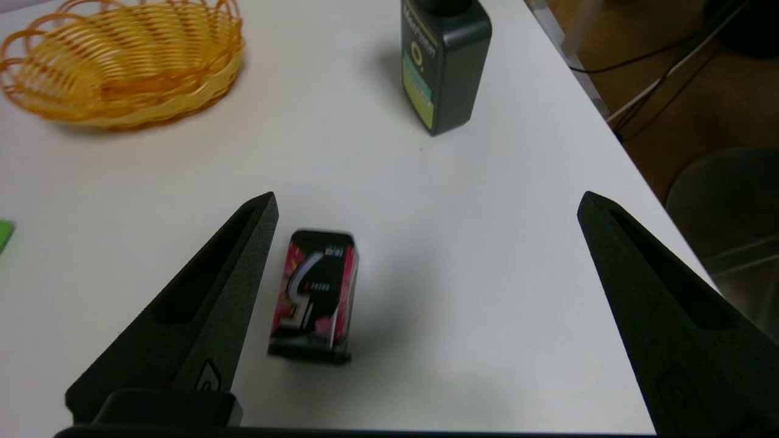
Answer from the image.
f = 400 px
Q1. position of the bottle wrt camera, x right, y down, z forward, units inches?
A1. (1.2, -3.6, 9.3)

